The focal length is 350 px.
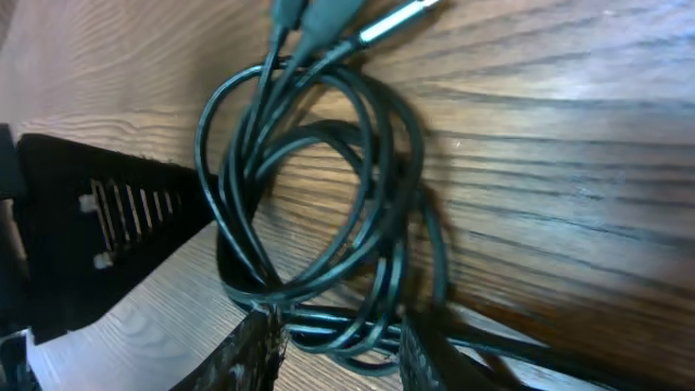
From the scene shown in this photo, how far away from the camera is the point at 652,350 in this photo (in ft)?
0.274

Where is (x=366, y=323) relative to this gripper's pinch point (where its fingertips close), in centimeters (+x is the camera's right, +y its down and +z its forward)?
(0.8, 1.0, 2.8)

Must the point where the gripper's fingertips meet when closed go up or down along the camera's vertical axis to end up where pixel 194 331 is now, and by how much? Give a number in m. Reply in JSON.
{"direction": "down", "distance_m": 0.055}

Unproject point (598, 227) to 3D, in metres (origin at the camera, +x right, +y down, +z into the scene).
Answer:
(0.065, 0.009, 0.089)

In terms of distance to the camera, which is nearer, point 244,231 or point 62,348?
point 244,231

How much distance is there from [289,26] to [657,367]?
0.150m

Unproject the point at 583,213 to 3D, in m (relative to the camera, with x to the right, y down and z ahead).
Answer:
(0.062, 0.005, 0.091)

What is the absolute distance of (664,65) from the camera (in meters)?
0.080

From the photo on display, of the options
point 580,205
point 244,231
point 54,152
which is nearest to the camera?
point 580,205

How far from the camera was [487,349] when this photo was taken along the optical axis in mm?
106

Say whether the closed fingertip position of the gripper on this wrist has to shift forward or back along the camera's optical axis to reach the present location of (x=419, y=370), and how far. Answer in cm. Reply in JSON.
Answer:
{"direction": "back", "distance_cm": 2.1}

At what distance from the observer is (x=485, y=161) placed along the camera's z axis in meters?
0.106

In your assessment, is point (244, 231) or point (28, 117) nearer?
point (244, 231)

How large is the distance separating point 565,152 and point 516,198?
0.017 m

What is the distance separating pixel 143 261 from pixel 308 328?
0.229 ft

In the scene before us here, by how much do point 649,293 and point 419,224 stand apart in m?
0.062

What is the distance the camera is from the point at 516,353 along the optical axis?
0.101 m

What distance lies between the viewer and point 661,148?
0.081m

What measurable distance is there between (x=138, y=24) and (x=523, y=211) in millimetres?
291

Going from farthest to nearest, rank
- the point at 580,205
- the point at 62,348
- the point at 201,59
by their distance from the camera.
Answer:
1. the point at 62,348
2. the point at 201,59
3. the point at 580,205

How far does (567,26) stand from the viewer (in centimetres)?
9.1

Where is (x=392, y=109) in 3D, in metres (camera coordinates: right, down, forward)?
(0.017, -0.030, 0.124)

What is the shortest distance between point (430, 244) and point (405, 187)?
2.2 cm

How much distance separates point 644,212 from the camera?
0.083m

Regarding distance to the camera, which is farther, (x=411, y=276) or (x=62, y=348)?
(x=62, y=348)

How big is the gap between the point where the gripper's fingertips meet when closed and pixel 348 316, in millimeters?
38

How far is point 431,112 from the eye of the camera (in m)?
0.116
